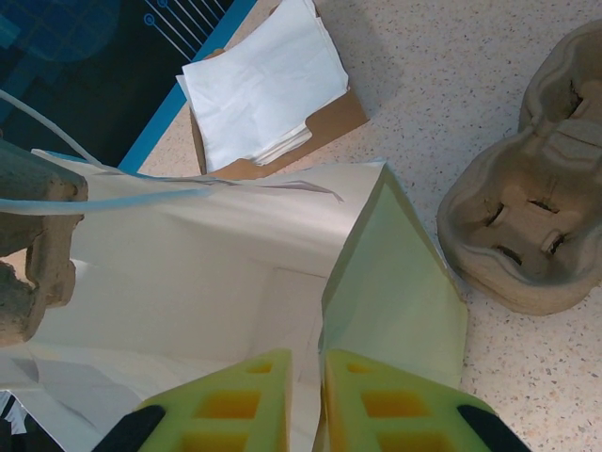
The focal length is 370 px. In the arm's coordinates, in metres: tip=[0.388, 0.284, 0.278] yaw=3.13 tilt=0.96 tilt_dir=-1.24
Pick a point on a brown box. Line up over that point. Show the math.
Brown box: at (335, 120)
Spot straight below the gripper: (442, 385)
Gap right in the image ≈ -0.070 m
Gap up in the image ≈ 0.281 m
Image right, in the arm's axes = (cos(yaw), sin(yaw)) = (cos(3.13), sin(3.13)) = (-1.000, 0.012)
Image up, in the arm's axes = (-sin(yaw), cos(yaw)) = (-0.012, -1.000)
Move = gap right * image right + gap up * image up = -0.070 * (-1.000, 0.012) + 0.281 * (-0.012, -1.000) = (0.067, -0.282) m
Target = tip + move = (0.388, 0.284) + (0.067, -0.282) = (0.455, 0.002) m
Distance to move = sqrt(0.067^2 + (-0.282)^2) = 0.290 m
Lined up before the move (within 0.02 m)? 0.290 >= 0.02, so no
